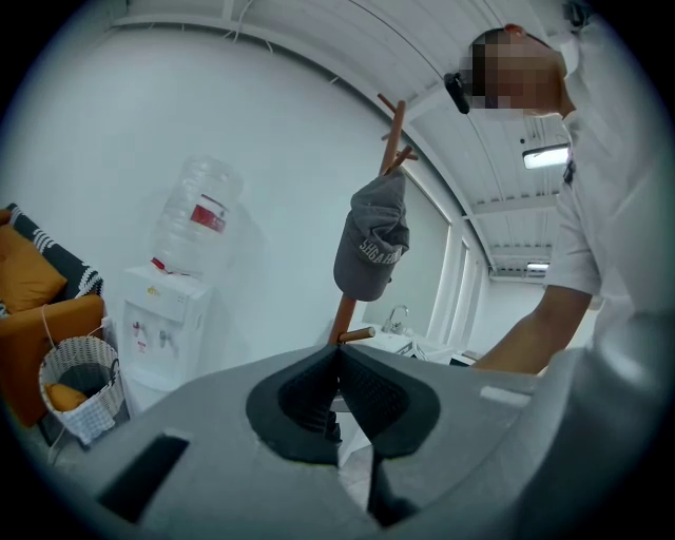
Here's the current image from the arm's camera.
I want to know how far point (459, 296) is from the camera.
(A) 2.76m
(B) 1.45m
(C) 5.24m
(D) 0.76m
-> A
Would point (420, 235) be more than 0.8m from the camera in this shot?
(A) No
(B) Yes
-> B
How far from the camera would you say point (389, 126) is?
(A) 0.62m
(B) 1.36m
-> B
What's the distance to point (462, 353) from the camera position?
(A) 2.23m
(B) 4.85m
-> A
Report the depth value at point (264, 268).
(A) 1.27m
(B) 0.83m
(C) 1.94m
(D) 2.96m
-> B
